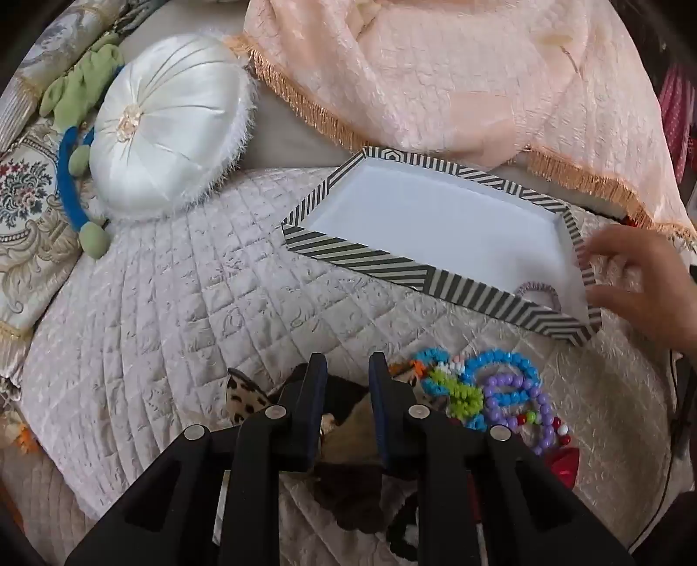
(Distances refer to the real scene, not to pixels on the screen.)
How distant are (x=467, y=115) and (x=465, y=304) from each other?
28.8cm

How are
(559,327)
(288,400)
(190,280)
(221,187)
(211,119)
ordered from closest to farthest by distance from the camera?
(288,400)
(559,327)
(190,280)
(211,119)
(221,187)

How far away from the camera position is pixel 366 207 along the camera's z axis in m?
0.322

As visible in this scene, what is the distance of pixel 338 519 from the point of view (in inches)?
4.62

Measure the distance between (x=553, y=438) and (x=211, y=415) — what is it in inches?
10.35

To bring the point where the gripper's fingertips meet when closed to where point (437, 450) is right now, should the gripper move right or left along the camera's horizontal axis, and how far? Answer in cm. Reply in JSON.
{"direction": "right", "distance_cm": 2.4}

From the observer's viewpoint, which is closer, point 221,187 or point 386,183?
point 386,183

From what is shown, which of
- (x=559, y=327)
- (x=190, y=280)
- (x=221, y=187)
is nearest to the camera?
(x=559, y=327)

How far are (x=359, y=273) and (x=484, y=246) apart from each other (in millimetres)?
148

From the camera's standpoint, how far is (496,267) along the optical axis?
25.3 centimetres

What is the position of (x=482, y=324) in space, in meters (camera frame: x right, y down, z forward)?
(0.119, 0.028, 0.217)

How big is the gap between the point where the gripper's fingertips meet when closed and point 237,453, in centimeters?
7.9

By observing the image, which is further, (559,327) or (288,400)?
(559,327)

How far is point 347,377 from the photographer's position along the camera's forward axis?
0.627 feet

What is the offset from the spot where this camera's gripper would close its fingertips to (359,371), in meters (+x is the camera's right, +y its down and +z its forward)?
(0.008, 0.024, 0.064)

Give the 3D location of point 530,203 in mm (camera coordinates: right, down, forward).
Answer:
(255, -125, 299)

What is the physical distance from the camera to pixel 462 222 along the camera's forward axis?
0.300 metres

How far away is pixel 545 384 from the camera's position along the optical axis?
0.564ft

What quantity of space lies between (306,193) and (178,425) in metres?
0.329

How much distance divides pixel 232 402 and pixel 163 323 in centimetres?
15.3

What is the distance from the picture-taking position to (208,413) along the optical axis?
6.68 inches

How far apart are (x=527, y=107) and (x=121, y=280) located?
637mm

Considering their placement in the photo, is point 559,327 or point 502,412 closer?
point 502,412

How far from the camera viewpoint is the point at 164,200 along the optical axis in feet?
1.063

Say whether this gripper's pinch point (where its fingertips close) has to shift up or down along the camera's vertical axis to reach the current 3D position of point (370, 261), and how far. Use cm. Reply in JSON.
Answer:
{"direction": "up", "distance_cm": 6.1}

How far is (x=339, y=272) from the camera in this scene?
259 millimetres

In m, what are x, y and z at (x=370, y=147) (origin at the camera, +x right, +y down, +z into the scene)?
(0.032, -0.224, 0.370)
